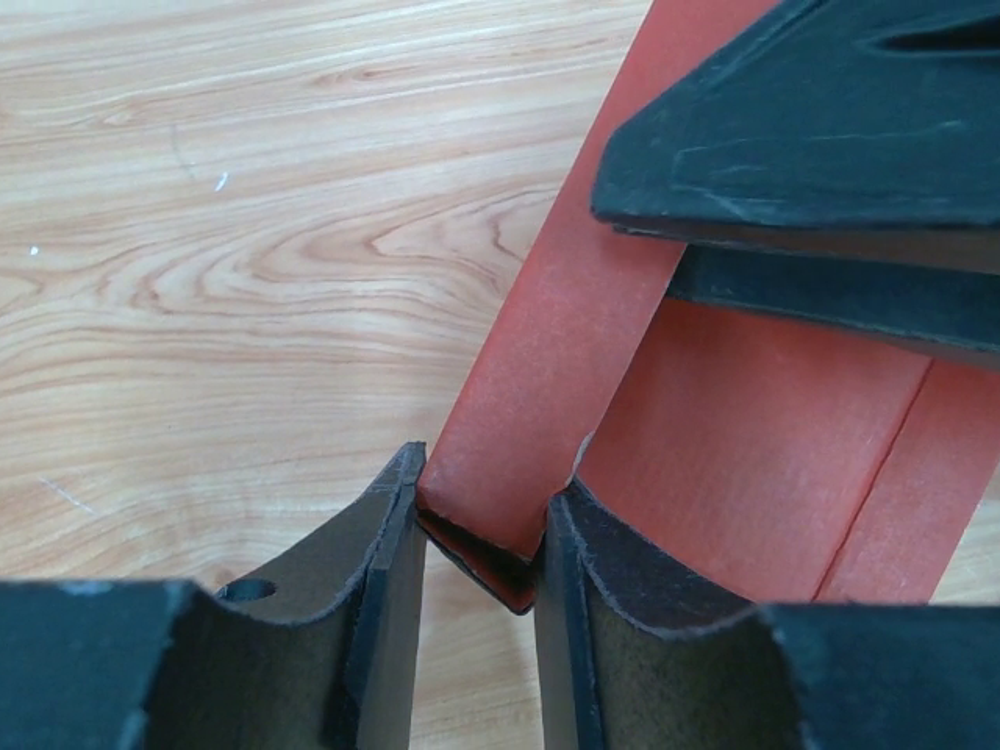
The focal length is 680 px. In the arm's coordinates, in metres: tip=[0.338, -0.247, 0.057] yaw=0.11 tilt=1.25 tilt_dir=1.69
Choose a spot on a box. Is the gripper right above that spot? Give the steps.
Box: at (522, 391)
Where the gripper would land: (479, 460)
Offset right in the picture ≈ 0.009 m
Offset up in the picture ≈ 0.004 m
Picture right, in the arm's axes = (cos(yaw), sin(yaw)) = (cos(0.11), sin(0.11)) = (0.994, 0.110)
Picture up, in the arm's axes = (-sin(yaw), cos(yaw)) = (-0.110, 0.994)
Move = offset right * picture right + offset up * picture up = 0.009 * (0.994, 0.110) + 0.004 * (-0.110, 0.994) = (0.009, 0.005) m
Goal = tip + move = (0.338, -0.247) + (0.009, 0.005) = (0.347, -0.242) m
Distance to move = sqrt(0.009^2 + 0.005^2) = 0.010 m
Lined up (within 0.02 m)? 0.010 < 0.02, so yes
